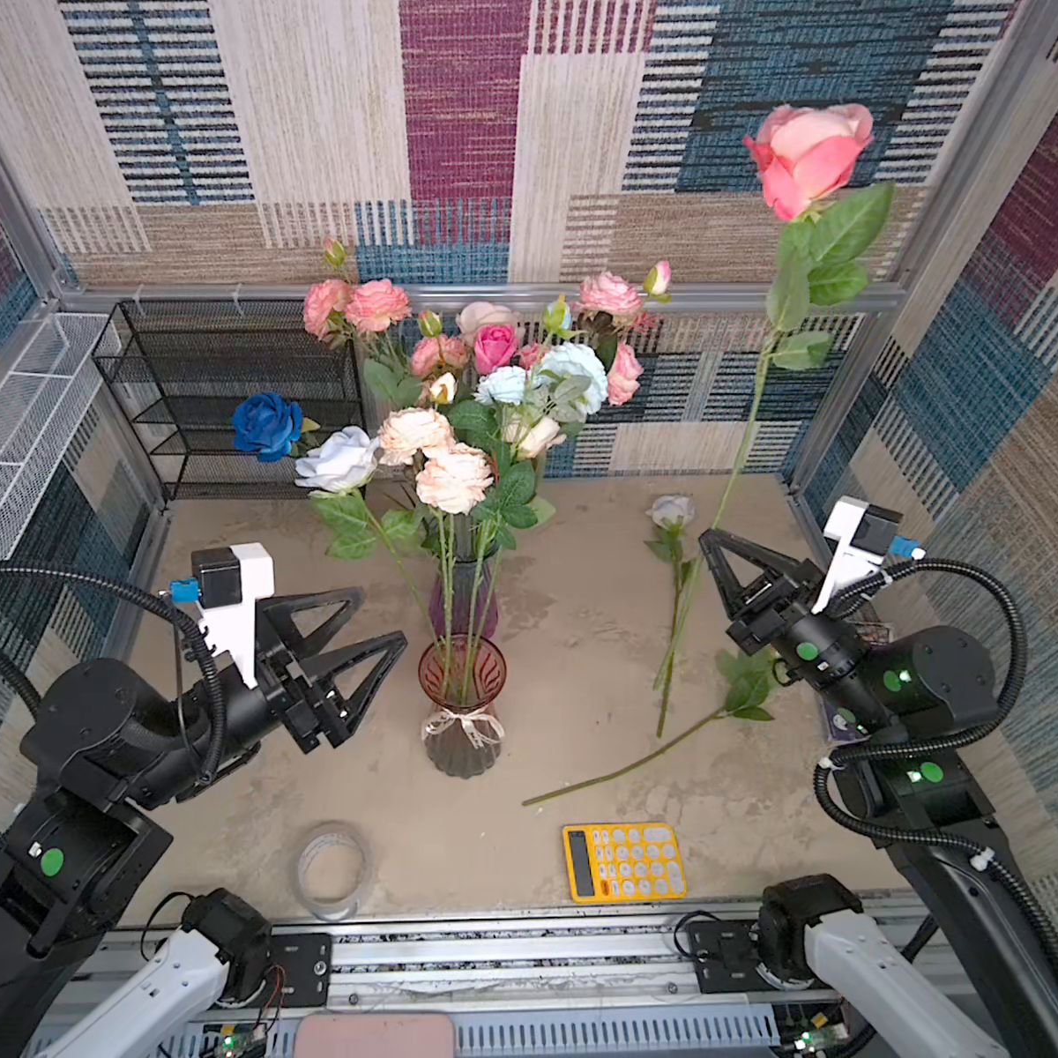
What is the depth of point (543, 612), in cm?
105.8
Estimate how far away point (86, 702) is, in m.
0.382
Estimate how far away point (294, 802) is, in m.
0.868
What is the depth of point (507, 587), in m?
1.092
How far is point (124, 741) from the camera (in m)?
0.379
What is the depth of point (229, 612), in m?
0.436
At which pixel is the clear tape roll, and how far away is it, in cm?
(324, 834), 80.1 cm
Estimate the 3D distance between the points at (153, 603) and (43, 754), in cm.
9.9
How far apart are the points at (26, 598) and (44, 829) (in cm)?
57.6
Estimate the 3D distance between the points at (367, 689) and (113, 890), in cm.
19.3
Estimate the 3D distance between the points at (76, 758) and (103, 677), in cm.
4.7
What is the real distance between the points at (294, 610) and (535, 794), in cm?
51.6
